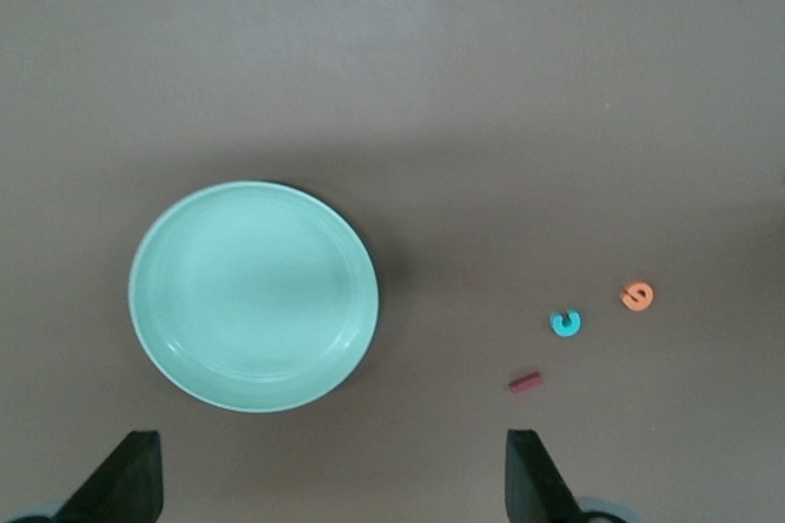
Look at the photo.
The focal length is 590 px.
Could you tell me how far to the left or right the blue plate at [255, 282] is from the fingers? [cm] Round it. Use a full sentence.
Relative to the jaws, the side-to-side position of the blue plate at [255, 282] is 9 cm to the left.
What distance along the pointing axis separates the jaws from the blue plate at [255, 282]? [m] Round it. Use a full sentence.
The forward distance from the fingertips along the gripper's axis to the blue plate at [255, 282] is 0.32 m.
